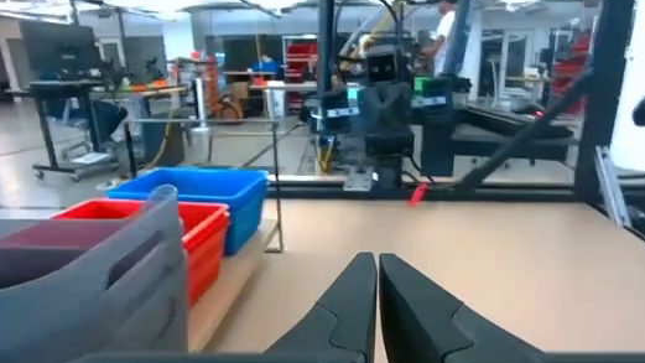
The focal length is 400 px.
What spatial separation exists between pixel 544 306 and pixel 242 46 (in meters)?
4.06

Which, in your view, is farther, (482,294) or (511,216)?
(511,216)

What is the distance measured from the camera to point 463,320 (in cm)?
6.6

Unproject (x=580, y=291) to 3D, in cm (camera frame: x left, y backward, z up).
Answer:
(-30.5, -45.2, -13.0)

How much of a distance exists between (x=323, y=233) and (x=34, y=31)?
3897mm

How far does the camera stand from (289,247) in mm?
571

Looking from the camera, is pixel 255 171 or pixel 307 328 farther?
pixel 255 171

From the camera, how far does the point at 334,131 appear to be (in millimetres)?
592

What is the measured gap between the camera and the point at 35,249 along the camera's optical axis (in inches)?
12.55

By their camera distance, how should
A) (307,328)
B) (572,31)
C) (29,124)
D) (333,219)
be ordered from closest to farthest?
1. (307,328)
2. (333,219)
3. (572,31)
4. (29,124)

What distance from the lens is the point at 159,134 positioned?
3618 millimetres

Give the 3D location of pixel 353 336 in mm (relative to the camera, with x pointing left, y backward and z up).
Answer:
(-5, -61, -24)

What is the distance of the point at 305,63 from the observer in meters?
4.03

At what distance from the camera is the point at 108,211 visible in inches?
18.32

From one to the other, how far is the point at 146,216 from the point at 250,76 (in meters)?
4.00

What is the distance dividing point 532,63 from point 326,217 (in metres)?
3.50

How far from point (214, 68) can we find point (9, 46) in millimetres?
2053

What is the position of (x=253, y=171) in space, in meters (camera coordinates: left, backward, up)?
(0.091, -0.533, 0.012)

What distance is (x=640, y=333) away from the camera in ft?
1.23

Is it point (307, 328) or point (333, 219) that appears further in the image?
point (333, 219)

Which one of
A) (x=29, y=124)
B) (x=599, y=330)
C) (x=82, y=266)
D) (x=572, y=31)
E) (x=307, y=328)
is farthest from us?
(x=29, y=124)

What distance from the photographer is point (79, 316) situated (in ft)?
0.59

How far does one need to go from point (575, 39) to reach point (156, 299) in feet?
13.02
